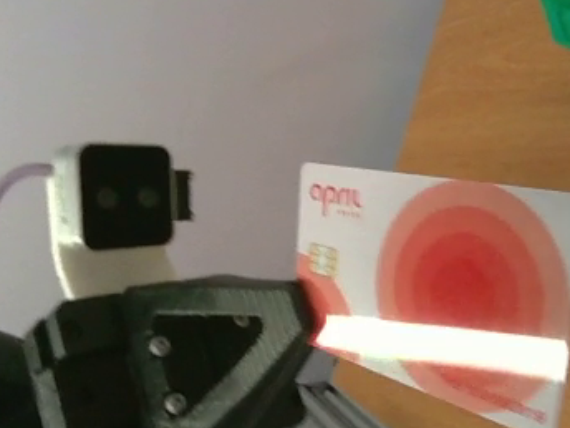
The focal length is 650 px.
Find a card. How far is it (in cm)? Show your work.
Pixel: (443, 281)
Edge pixels: (422, 388), (446, 179)
Apparent size = √((446 - 422)² + (388 - 179)²) = 210 px
Actual size ≈ 5.2 cm
Distance = focal length × actual size / apparent size = 650 × 5.2 / 210 = 16.1 cm
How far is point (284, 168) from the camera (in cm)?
73.1
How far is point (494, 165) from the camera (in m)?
0.529
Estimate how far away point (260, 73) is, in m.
0.703
